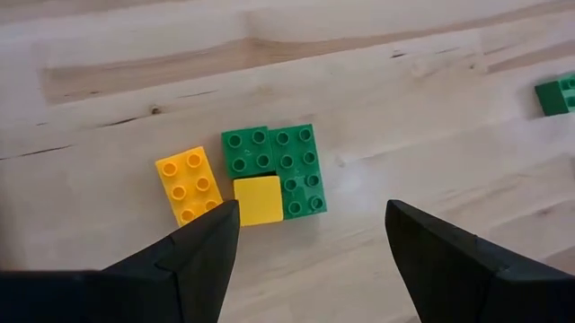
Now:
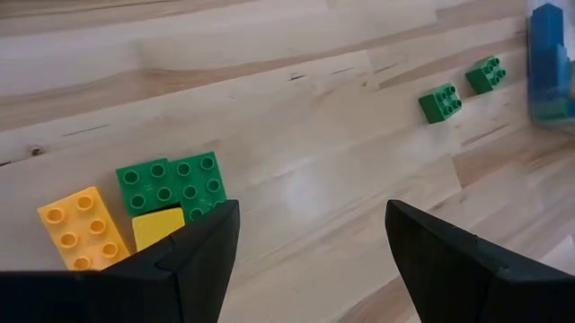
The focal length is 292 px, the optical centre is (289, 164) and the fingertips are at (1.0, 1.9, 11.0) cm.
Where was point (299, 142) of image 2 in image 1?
[395, 123]
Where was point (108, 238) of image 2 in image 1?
[210, 196]
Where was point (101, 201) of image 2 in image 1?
[207, 161]
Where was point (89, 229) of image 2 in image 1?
[196, 185]
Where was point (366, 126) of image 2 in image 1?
[469, 113]
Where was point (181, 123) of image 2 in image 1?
[281, 94]
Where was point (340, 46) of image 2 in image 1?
[448, 23]
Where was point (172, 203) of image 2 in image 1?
[269, 170]
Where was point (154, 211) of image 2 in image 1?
[252, 176]
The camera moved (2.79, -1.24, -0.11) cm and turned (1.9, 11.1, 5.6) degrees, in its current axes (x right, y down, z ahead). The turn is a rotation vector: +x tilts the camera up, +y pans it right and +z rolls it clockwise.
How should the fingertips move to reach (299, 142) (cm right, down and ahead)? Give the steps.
Match in image 1: (395, 123)
Lens distortion: small
With the camera's turn undone = (395, 123) rotated by (-1.9, -11.1, -5.6) degrees = (331, 128)
Parallax in x = 331 - 299 = 32 px
Pixels from centre = 331 - 289 = 42 px
Depth = (focal length · move right - pixels from centre · move ahead) / parallax = (292 · 2.79 - 42 · (-0.11)) / 32 = (814.68 - (-4.62)) / 32 = 819.3 / 32 = 25.6 cm
Right of the camera = (x - centre x) · depth / focal length = (299 - 289) · 25.6 / 292 = 0.9 cm
Down from the camera = (y - centre y) · depth / focal length = (142 - 164) · 25.6 / 292 = -1.9 cm
Offset = (right, down, depth) - fingertips = (0.9, -1.9, 25.6) - (1.0, 1.9, 11.0) = (-0.1, -3.8, 14.6) cm
Would the fingertips close on that exact spot? no
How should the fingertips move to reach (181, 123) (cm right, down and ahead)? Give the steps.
Match in image 1: (281, 94)
Lens distortion: small
With the camera's turn undone = (281, 94) rotated by (-1.9, -11.1, -5.6) degrees = (217, 106)
Parallax in x = 217 - 181 = 36 px
Pixels from centre = 217 - 289 = -72 px
Depth = (focal length · move right - pixels from centre · move ahead) / parallax = (292 · 2.79 - (-72) · (-0.11)) / 36 = (814.68 - 7.92) / 36 = 806.76 / 36 = 22.4 cm
Right of the camera = (x - centre x) · depth / focal length = (181 - 289) · 22.4 / 292 = -8.3 cm
Down from the camera = (y - centre y) · depth / focal length = (123 - 164) · 22.4 / 292 = -3.1 cm
Offset = (right, down, depth) - fingertips = (-8.3, -3.1, 22.4) - (1.0, 1.9, 11.0) = (-9.3, -5.0, 11.4) cm
Would the fingertips close on that exact spot? no
